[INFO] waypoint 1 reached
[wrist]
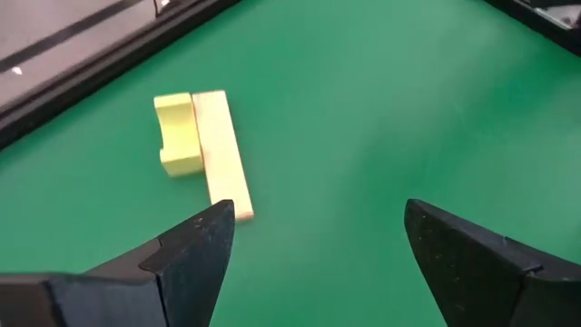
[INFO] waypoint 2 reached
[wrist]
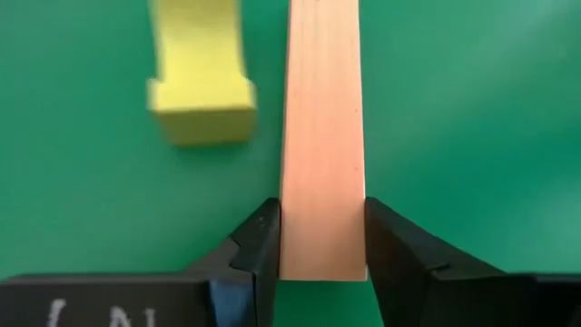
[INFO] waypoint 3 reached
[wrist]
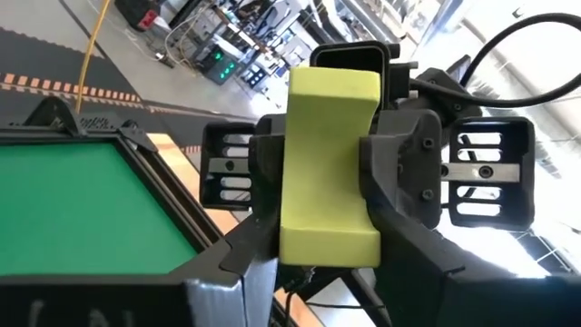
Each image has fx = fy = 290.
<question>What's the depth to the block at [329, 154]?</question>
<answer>97 mm.</answer>
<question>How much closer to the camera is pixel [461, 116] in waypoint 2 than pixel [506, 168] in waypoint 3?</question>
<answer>25 mm.</answer>
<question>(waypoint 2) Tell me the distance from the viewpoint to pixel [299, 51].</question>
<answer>110 mm.</answer>
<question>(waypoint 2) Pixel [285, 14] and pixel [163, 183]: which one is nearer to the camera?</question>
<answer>Pixel [163, 183].</answer>
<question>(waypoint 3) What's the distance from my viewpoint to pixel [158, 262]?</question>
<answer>424 mm.</answer>
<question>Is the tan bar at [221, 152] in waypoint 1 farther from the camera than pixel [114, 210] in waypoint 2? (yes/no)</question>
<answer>Yes.</answer>
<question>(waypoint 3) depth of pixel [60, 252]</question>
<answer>330 mm.</answer>
